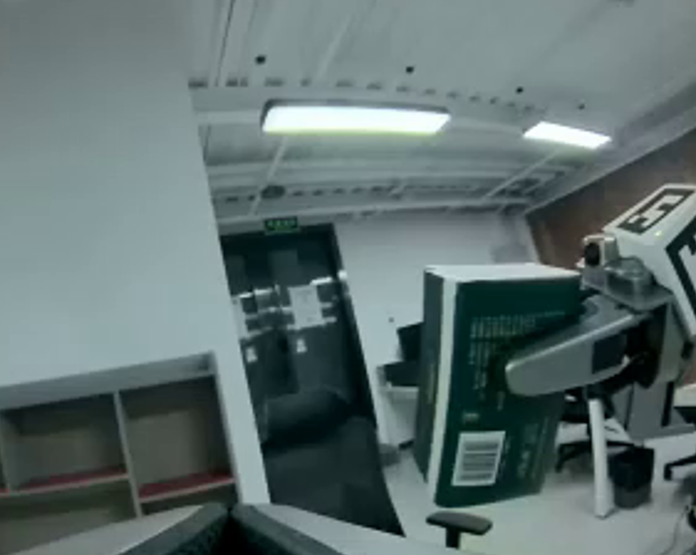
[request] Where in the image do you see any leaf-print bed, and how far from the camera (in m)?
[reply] I can't see the leaf-print bed here.
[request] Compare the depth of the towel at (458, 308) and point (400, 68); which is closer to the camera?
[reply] I can't tell, because I don't see any towel.
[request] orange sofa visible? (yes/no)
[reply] no
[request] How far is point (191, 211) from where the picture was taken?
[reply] approx. 1.09 m
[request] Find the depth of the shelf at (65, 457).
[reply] approx. 0.73 m
